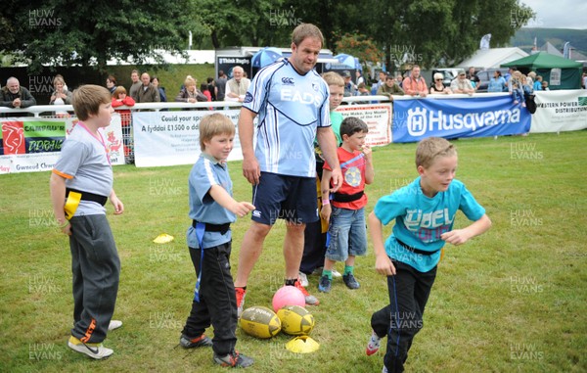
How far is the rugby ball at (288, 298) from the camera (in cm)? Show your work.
Edge pixels: (272, 300), (305, 300)
True span ≈ 29.7 cm
Apparent span = 305 - 272 = 33 px
Focal length ≈ 540 px
Distance = focal length · true span / apparent span = 540 · 29.7 / 33 = 486.0 cm
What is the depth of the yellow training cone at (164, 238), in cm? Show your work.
Edge pixels: (152, 241), (173, 236)
True span ≈ 27.5 cm
Apparent span = √((173 - 152)² + (241 - 236)²) = 22 px
Distance = focal length · true span / apparent span = 540 · 27.5 / 22 = 675.0 cm
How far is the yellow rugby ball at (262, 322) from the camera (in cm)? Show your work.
Edge pixels: (238, 322), (281, 322)
True span ≈ 35.0 cm
Apparent span = 281 - 238 = 43 px
Distance = focal length · true span / apparent span = 540 · 35.0 / 43 = 439.5 cm
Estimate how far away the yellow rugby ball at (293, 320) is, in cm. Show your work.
Edge pixels: (280, 320), (315, 320)
True span ≈ 28.7 cm
Apparent span = 315 - 280 = 35 px
Distance = focal length · true span / apparent span = 540 · 28.7 / 35 = 442.8 cm
